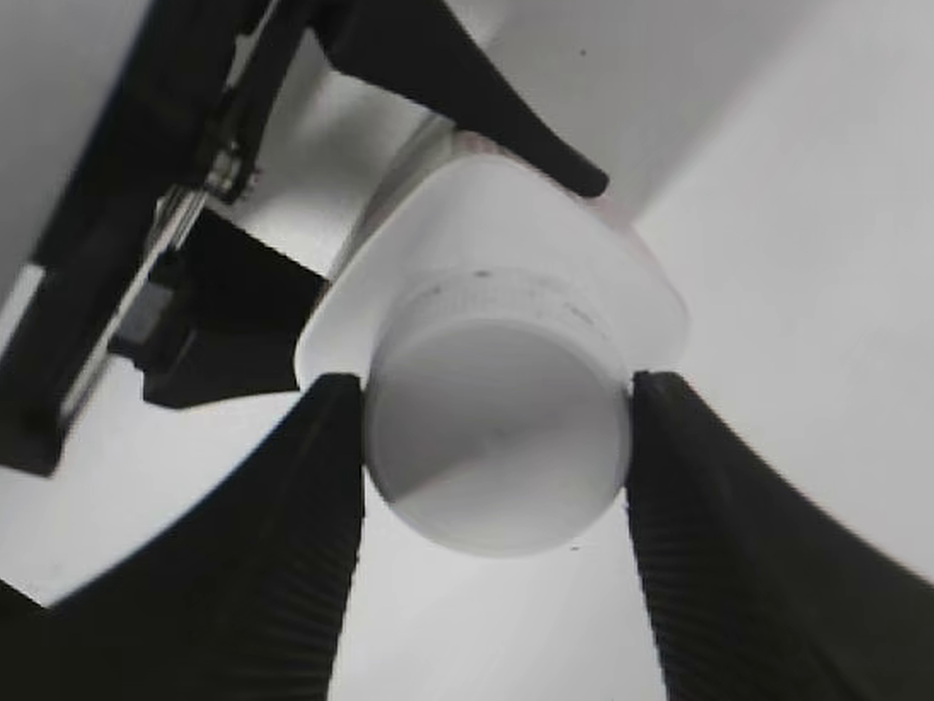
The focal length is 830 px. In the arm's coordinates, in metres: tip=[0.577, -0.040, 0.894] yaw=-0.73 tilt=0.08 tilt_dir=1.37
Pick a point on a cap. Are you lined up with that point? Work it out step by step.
Cap: at (495, 454)
Going straight down, the gripper lands at: (500, 436)
Offset right in the picture ≈ 0.000 m
Offset up in the picture ≈ 0.003 m
Picture right, in the arm's axes = (cos(yaw), sin(yaw)) = (cos(-0.73), sin(-0.73)) = (0.745, -0.667)
Picture up, in the arm's axes = (-sin(yaw), cos(yaw)) = (0.667, 0.745)
Move = offset right · picture right + offset up · picture up = 0.000 · (0.745, -0.667) + 0.003 · (0.667, 0.745) = (0.002, 0.002) m
Target = tip + move = (0.577, -0.040) + (0.002, 0.002) = (0.579, -0.038) m
Distance to move = √(0.002² + 0.002²) = 0.003 m
Lined up (within 0.02 m)? 0.003 < 0.02, so yes
